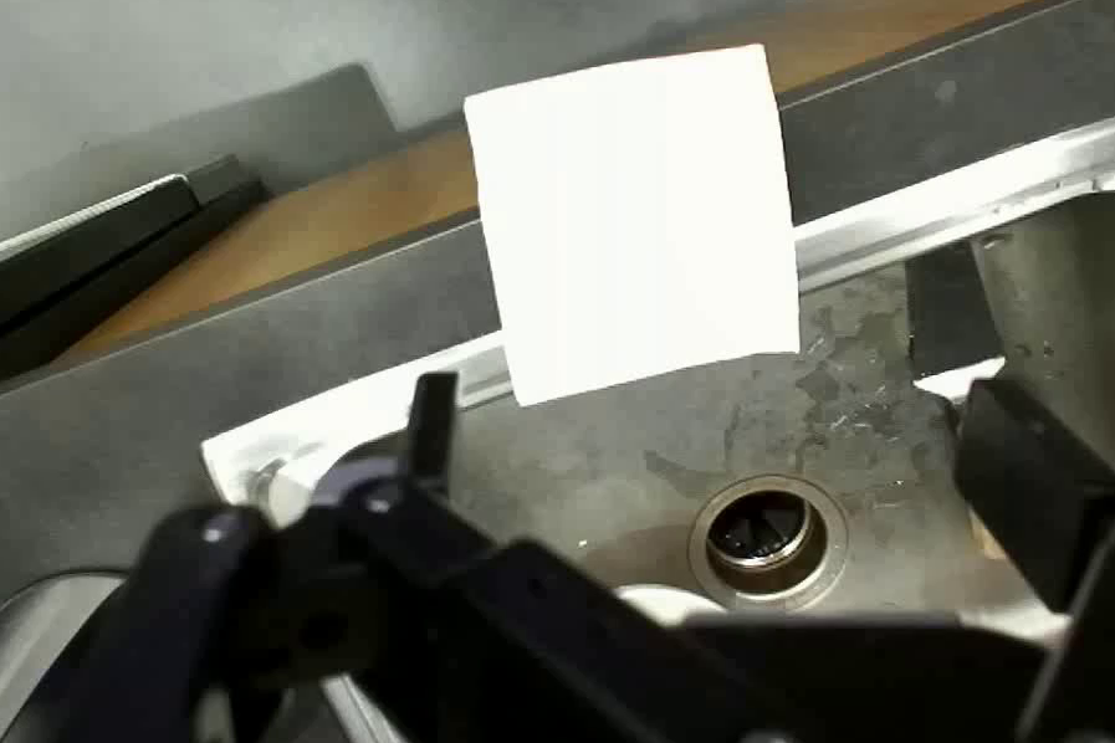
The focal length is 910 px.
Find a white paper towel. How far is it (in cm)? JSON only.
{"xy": [627, 148], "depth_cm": 42.5}
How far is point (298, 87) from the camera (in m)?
1.209
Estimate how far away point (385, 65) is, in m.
1.202
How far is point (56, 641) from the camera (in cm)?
45.3
